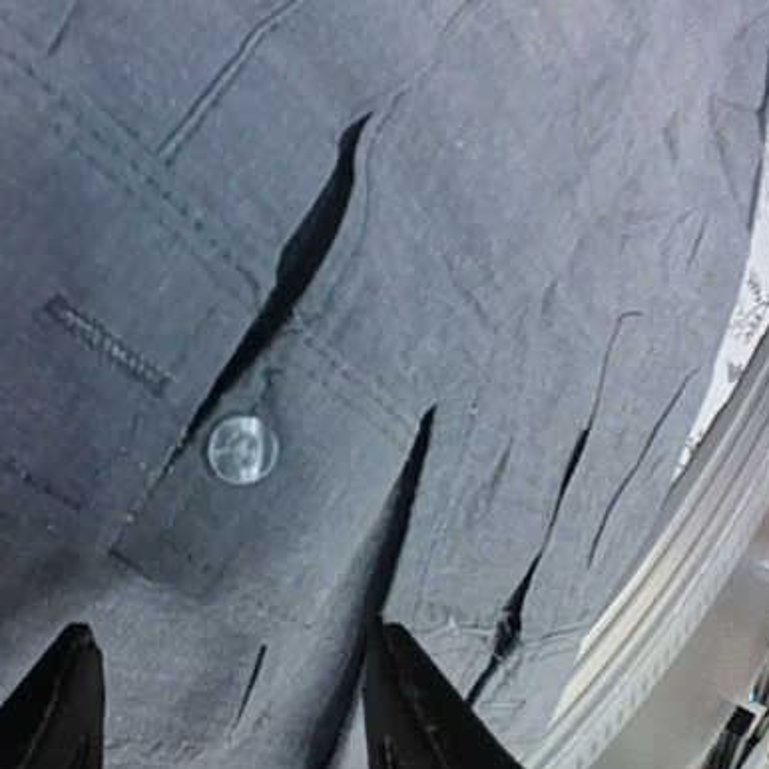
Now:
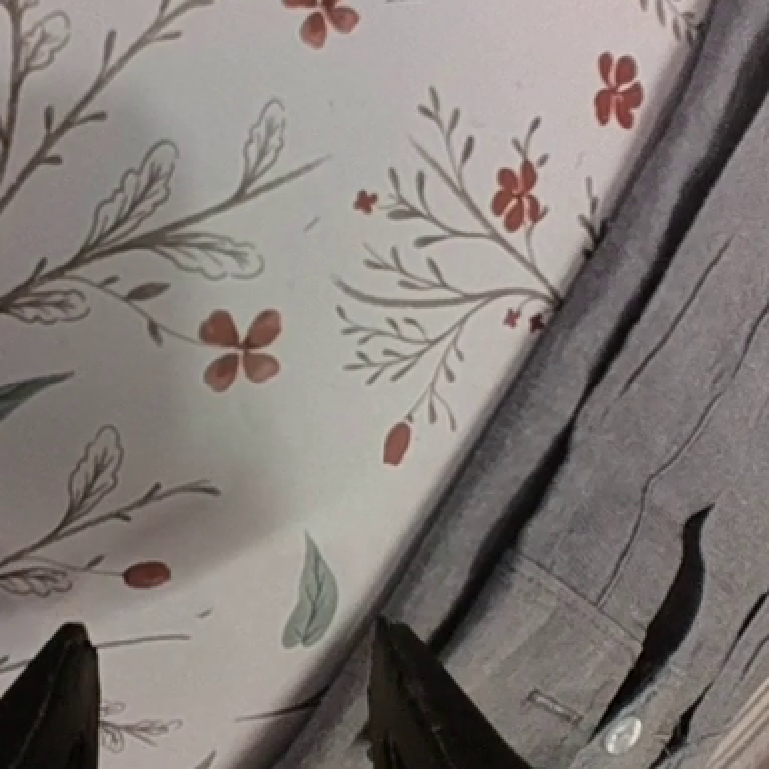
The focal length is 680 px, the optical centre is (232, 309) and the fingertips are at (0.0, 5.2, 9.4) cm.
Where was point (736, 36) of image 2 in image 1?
out of view
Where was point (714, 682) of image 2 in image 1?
[540, 556]
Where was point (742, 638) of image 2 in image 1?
[567, 493]
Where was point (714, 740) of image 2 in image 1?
[568, 638]
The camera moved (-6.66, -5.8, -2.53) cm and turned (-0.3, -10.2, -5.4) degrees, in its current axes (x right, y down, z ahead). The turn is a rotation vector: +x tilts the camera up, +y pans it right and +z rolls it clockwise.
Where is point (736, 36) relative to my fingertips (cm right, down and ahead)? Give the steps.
In image 1: out of view, so can't triangulate
Estimated depth ≈ 11.7 cm
Right of the camera ≈ 11.5 cm
Down from the camera ≈ -6.2 cm
Offset = (right, down, depth) - fingertips = (11.5, -6.2, 11.7) - (0.0, 5.2, 9.4) = (11.5, -11.4, 2.3) cm
Between the fingers? no
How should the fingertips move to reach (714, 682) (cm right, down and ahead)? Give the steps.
In image 1: (540, 556)
Lens distortion: too large to triangulate
Estimated depth ≈ 18.0 cm
Right of the camera ≈ 17.7 cm
Down from the camera ≈ 13.7 cm
Offset = (right, down, depth) - fingertips = (17.7, 13.7, 18.0) - (0.0, 5.2, 9.4) = (17.7, 8.5, 8.6) cm
Between the fingers? no
